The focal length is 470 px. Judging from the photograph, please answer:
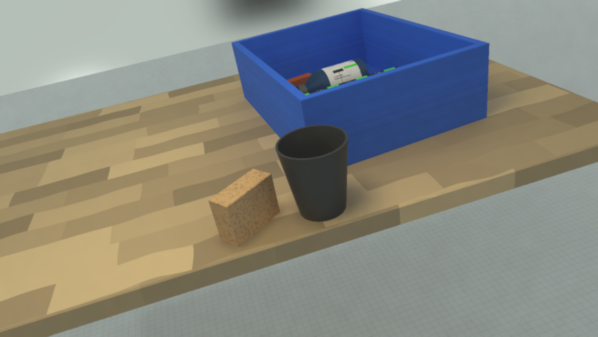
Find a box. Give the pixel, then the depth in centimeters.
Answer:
[245,206], 55.6 centimeters

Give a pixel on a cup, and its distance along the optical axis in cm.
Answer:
[318,174], 53.2 cm

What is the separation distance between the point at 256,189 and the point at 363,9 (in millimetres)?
605

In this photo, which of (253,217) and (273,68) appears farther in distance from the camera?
(273,68)

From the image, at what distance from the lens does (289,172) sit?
0.546 m

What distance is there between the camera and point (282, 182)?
26.58 inches

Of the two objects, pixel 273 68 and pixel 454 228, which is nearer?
pixel 273 68

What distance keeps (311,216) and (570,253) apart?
138.0 centimetres

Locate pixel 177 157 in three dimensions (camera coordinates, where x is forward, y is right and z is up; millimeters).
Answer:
(805, -210, 19)

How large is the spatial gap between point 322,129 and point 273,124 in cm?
24.1

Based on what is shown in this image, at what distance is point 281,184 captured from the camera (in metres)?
0.671

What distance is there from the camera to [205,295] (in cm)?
171.3

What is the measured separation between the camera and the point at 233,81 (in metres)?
1.109

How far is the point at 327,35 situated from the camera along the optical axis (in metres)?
1.001

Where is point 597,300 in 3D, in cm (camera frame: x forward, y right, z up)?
(140.7, 90.4, -39.9)

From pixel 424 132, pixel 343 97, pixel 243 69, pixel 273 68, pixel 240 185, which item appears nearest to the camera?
pixel 240 185

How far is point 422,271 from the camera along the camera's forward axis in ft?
5.359

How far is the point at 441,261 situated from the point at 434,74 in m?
1.136

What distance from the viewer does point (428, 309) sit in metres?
1.486
